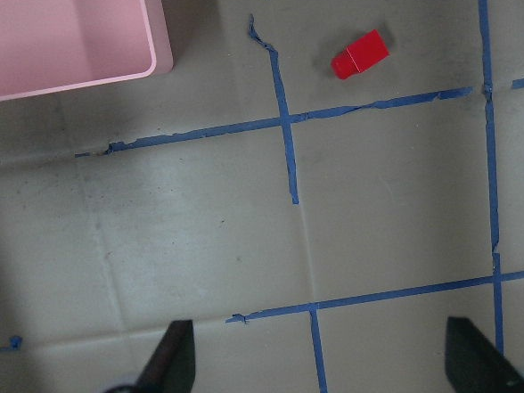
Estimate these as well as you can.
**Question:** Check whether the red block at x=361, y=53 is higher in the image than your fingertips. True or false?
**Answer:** True

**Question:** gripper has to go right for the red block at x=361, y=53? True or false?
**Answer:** True

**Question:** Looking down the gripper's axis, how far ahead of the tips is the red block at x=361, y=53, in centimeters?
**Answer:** 29.7 centimeters

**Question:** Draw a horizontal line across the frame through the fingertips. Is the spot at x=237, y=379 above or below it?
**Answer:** Below

